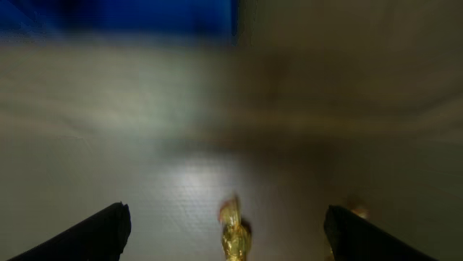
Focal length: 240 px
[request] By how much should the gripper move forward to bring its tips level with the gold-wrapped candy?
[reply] 60 mm
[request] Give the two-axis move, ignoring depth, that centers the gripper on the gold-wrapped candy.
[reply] Right 4 mm; down 94 mm
